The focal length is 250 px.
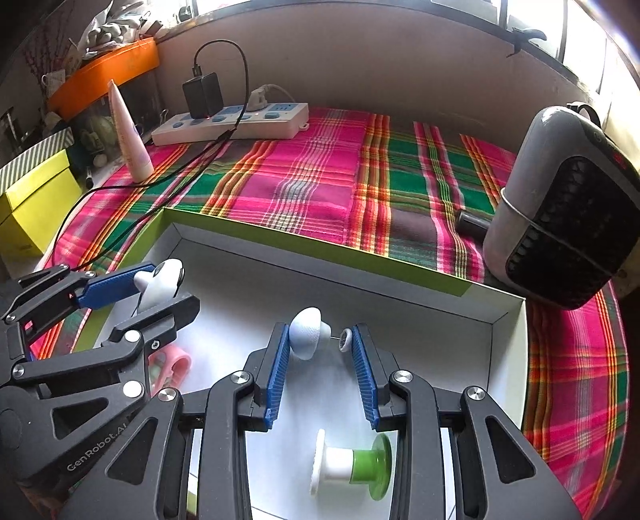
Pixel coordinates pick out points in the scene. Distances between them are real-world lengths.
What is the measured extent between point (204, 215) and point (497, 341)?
0.640 feet

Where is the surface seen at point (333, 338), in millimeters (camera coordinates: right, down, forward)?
(8, 38, 131)

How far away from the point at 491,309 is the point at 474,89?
384mm

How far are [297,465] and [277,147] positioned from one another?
287mm

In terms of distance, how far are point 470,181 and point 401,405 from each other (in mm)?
248

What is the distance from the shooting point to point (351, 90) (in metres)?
0.333

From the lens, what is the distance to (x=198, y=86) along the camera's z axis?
0.785ft

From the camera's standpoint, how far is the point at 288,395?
114 millimetres

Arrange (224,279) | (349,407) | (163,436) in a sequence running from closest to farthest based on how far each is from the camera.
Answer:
(163,436)
(349,407)
(224,279)

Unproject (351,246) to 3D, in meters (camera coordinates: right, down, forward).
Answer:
(0.023, -0.015, 0.169)

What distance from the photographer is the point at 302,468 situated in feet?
0.301

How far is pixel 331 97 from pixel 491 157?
277 mm

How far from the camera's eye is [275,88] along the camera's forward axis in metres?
0.294

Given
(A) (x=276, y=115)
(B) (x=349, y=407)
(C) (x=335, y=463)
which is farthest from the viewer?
(A) (x=276, y=115)

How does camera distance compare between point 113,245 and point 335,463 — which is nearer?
point 335,463

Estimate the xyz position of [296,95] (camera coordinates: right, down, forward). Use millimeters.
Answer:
(-39, -306, 357)

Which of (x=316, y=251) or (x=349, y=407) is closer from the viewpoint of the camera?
(x=349, y=407)

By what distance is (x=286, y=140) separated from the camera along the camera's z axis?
26.4 cm

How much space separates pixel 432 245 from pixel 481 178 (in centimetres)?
15.1

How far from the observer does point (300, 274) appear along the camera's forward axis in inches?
5.99

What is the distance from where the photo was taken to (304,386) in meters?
0.116

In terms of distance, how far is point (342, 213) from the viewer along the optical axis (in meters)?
0.182

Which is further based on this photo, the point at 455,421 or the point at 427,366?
the point at 427,366
